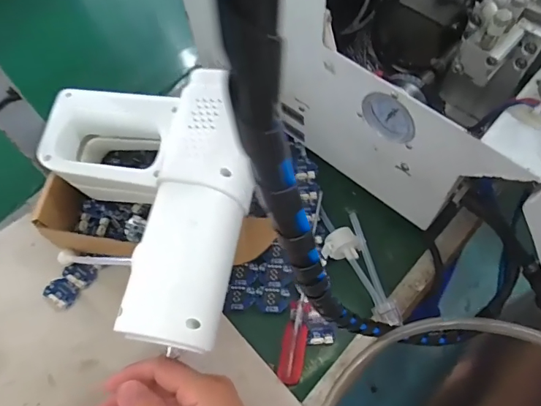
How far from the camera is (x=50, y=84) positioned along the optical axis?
88.5cm

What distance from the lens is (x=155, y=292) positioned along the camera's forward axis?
0.290 m

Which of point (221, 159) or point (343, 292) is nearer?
point (221, 159)

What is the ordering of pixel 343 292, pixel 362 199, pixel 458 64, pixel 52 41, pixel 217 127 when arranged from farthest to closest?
pixel 52 41 → pixel 362 199 → pixel 343 292 → pixel 217 127 → pixel 458 64

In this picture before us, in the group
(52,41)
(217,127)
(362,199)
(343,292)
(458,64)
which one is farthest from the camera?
(52,41)

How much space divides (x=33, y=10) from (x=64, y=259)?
61.5 cm

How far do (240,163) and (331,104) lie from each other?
10.0 centimetres

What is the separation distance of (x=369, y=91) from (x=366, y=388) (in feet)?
2.966

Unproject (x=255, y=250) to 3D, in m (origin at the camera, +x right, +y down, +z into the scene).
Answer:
(-0.014, 0.043, 0.401)

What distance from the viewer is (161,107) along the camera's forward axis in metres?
0.363

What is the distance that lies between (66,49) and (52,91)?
0.087 m

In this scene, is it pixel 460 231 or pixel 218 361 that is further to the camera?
pixel 460 231

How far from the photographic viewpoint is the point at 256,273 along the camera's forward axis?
1.300 ft

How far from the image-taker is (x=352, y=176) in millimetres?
424

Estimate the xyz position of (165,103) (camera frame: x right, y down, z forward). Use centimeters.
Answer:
(-8.5, -8.1, 36.3)

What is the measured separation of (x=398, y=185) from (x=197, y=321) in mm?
206

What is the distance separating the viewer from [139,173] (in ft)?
1.141

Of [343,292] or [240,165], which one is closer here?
[240,165]

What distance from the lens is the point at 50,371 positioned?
1.221ft

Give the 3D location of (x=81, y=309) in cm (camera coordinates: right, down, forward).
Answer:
(-16.7, 9.5, 39.3)

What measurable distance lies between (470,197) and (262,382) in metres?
0.232

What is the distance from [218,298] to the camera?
298 mm

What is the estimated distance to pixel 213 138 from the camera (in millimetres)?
320
